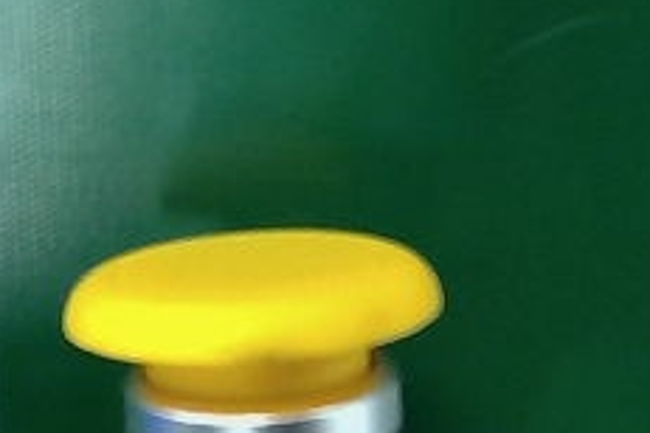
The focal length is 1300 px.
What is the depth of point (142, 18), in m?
0.171
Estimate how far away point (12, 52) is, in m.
0.171
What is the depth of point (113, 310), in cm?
14.6
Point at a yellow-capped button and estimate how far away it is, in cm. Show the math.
Pixel: (240, 321)
Edges: (66, 321), (429, 321)
Size in pixels = 429 - 66 = 363 px
Physical size ≈ 4.2 cm
Depth = focal length × physical size / size in pixels = 1300 × 4.2 / 363 = 15.0 cm
